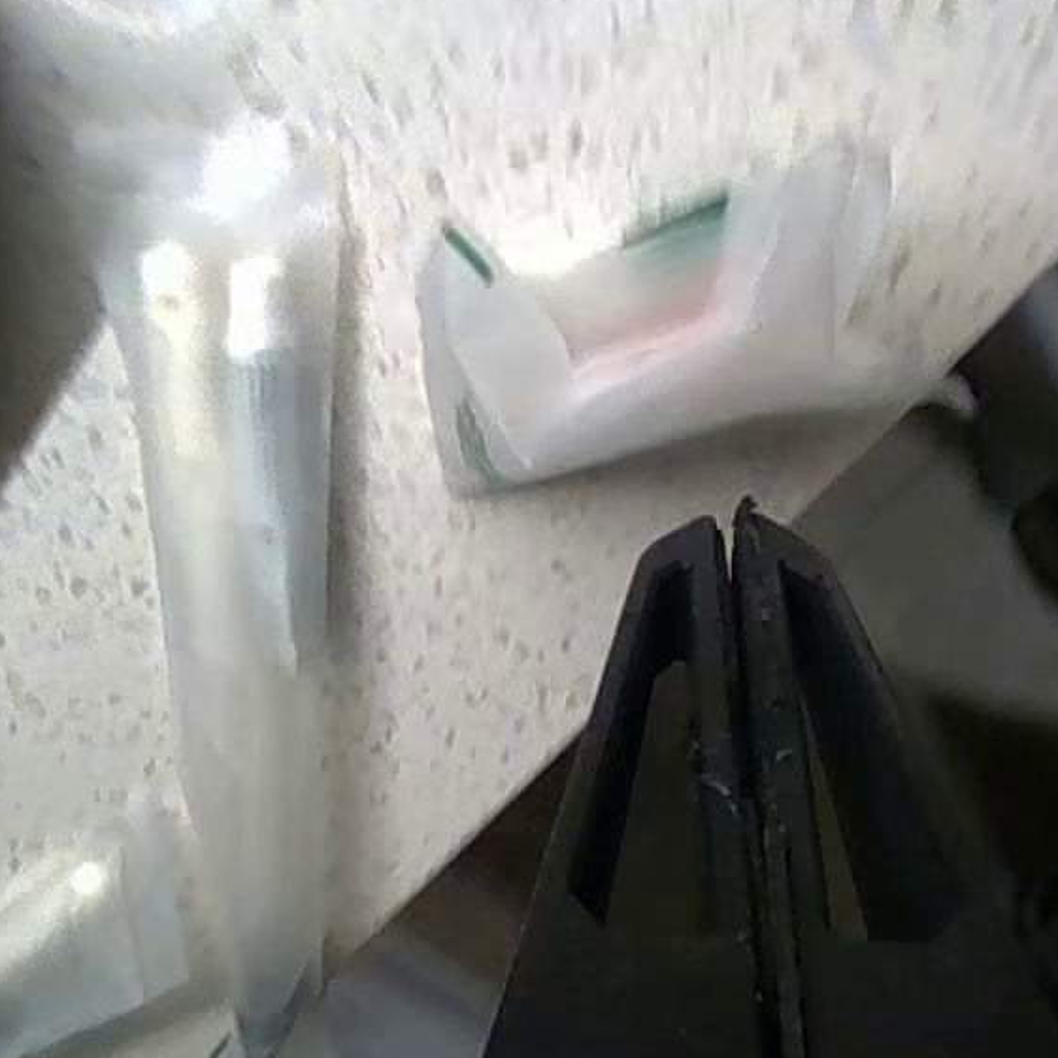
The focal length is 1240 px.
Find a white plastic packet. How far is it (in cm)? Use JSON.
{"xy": [596, 363], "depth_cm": 18.2}
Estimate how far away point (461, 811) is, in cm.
27.2
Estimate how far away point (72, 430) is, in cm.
22.7
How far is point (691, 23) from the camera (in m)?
0.186
